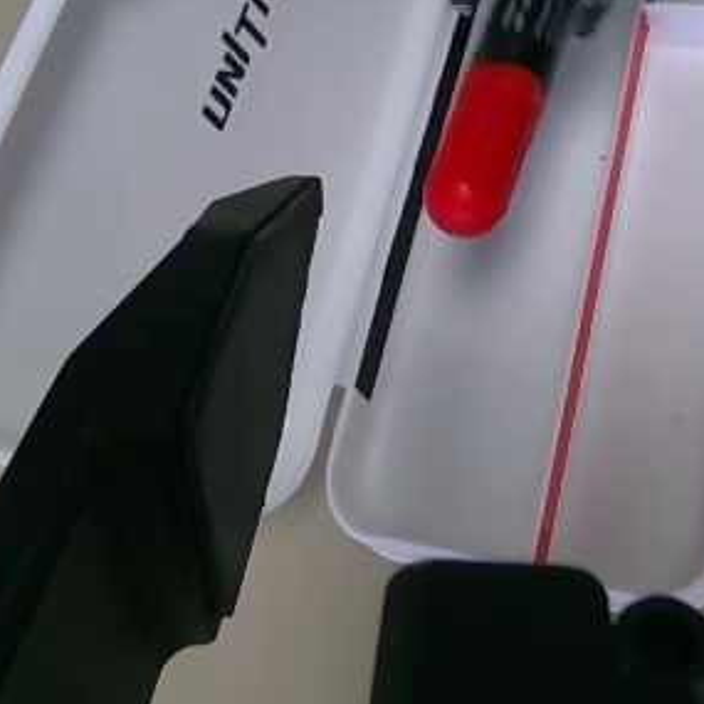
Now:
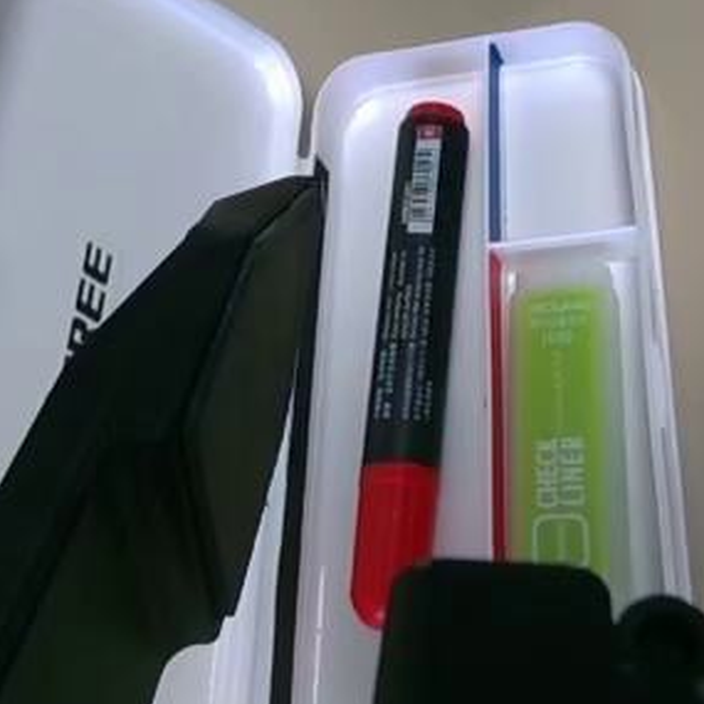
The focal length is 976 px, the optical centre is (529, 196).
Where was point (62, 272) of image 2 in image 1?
out of view
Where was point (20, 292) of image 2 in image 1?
out of view
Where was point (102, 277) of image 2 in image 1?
out of view
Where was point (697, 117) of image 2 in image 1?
out of view
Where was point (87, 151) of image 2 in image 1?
out of view
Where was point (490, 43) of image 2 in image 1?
out of view
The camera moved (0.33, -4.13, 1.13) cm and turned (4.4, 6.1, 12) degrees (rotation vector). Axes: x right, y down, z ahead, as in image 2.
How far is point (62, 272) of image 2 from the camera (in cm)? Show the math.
Same point in image 1: out of view, so can't triangulate
Depth by eye ≈ 19.3 cm
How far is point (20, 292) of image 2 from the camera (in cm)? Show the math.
Same point in image 1: out of view, so can't triangulate
Depth by eye ≈ 18.5 cm
